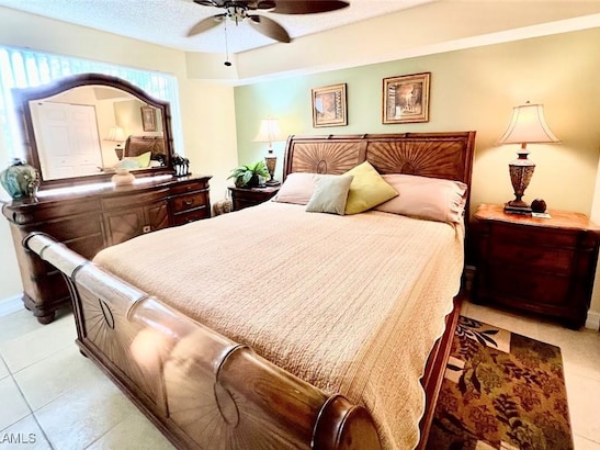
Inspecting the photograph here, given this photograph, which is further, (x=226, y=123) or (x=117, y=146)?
(x=226, y=123)

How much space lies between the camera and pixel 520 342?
2.21 meters

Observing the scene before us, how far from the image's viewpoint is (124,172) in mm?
3377

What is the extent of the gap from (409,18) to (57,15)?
297cm

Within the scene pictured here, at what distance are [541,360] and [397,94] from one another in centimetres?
250

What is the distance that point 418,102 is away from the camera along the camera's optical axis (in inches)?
120

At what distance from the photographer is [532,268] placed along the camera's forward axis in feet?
7.77

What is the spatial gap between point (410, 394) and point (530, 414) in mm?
1030

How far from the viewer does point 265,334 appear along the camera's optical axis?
113cm

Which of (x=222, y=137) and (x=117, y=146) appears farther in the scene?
(x=222, y=137)

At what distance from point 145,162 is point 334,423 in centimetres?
371

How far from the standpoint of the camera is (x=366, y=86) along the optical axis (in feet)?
10.9

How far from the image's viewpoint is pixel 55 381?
204cm

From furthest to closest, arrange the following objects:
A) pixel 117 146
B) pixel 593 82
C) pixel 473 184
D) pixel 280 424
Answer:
pixel 117 146 → pixel 473 184 → pixel 593 82 → pixel 280 424

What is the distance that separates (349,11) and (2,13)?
2.74 metres

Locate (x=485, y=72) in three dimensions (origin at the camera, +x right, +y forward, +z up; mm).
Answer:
(1569, 2671, 1283)

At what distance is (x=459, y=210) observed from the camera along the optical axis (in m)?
2.49

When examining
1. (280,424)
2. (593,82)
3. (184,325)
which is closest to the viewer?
(280,424)

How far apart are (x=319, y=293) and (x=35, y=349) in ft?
7.44

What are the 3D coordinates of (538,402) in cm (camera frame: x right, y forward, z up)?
(129, 170, -96)

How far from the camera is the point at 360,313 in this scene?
1.21 metres

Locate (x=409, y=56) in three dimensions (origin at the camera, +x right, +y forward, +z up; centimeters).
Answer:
(103, 298, 157)

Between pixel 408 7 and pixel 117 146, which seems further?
pixel 117 146
